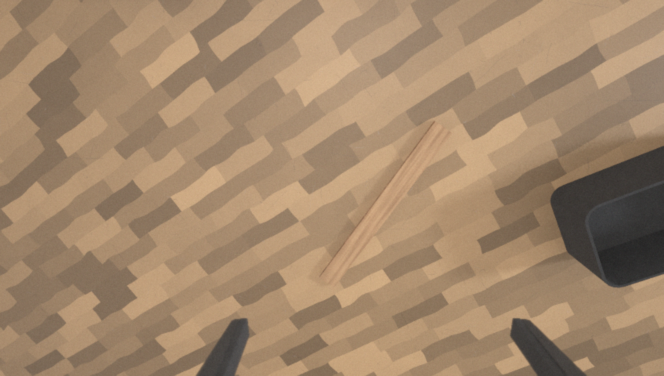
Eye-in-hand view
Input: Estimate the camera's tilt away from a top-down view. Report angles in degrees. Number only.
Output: 17
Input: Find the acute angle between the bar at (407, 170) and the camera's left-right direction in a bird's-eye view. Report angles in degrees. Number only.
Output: 57
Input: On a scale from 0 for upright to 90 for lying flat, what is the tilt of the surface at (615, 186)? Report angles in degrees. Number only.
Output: 0
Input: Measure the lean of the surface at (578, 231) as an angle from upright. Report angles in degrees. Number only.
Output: 0
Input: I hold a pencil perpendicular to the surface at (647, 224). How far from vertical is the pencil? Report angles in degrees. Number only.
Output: 0
